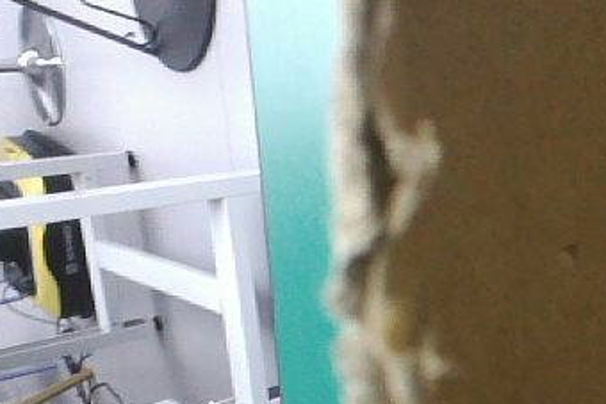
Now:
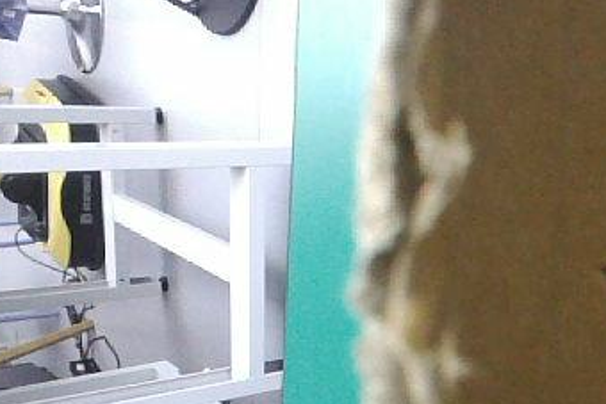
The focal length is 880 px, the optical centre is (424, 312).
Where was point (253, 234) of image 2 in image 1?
[239, 263]
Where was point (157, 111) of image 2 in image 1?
[129, 154]
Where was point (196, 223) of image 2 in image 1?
[182, 259]
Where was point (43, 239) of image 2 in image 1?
[32, 293]
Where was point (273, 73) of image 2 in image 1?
[238, 101]
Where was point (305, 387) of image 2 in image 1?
[302, 403]
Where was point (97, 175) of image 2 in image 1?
[76, 224]
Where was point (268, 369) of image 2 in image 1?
[271, 395]
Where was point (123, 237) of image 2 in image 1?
[111, 282]
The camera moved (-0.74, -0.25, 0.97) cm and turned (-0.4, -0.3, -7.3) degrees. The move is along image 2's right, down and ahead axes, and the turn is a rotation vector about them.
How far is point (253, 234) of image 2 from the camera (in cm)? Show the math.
Same point in image 1: (239, 263)
Lens distortion: small
Without the rotation = (239, 263) rotated by (0.4, 0.3, 7.3) degrees = (252, 234)
Shift in x = 252 − 253 = -1 px, too small to triangulate
Depth ≈ 206.2 cm
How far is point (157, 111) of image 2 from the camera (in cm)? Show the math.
Same point in image 1: (129, 154)
Lens distortion: small
Without the rotation = (129, 154) rotated by (0.4, 0.3, 7.3) degrees = (157, 112)
Shift in y = 112 − 111 = 1 px, too small to triangulate
Depth ≈ 280.2 cm
